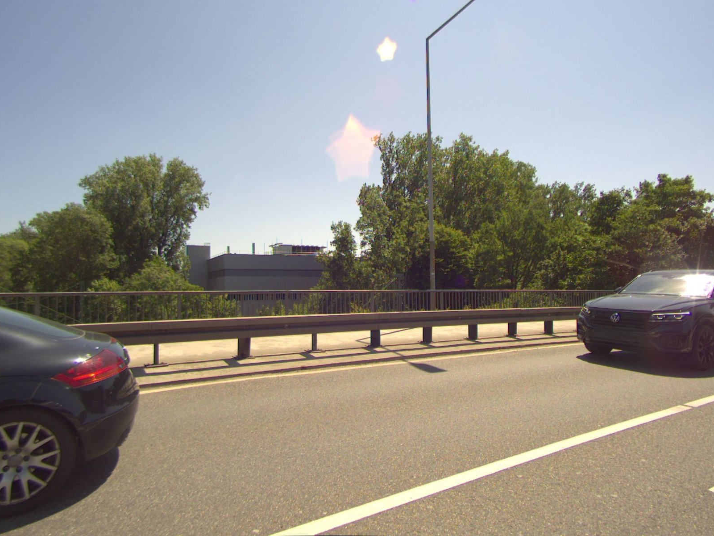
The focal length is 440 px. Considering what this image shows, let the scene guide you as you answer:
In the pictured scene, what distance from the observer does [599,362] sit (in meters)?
7.76

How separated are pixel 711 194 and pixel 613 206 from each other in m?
6.17

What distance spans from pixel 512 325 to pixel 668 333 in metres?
4.00

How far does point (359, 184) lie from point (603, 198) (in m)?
46.9

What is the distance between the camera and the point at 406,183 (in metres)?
67.8

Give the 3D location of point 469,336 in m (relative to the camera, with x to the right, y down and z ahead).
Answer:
(2.45, 1.45, 9.74)

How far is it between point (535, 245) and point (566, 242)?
16.5 ft

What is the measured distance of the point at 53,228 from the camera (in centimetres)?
7448

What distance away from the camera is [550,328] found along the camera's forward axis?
448 inches

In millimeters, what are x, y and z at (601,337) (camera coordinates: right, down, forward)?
(4696, 1296, 8692)

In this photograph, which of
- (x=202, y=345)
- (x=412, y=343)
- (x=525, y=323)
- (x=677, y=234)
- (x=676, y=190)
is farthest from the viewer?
(x=676, y=190)

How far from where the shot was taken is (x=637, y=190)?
117 ft

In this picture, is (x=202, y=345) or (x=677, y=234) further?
(x=677, y=234)

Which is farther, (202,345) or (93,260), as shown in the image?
(93,260)

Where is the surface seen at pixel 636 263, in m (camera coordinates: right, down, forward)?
(17.26, -0.27, 28.06)

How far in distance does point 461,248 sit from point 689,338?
4916cm

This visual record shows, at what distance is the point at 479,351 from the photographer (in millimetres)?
8600

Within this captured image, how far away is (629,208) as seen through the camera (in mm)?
28558

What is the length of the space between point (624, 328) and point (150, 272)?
52.1 meters

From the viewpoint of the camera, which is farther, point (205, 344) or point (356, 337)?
point (356, 337)

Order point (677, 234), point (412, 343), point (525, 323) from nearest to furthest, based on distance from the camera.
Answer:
point (412, 343), point (525, 323), point (677, 234)

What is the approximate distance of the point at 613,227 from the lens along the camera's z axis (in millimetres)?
30357

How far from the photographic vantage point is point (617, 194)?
33149mm
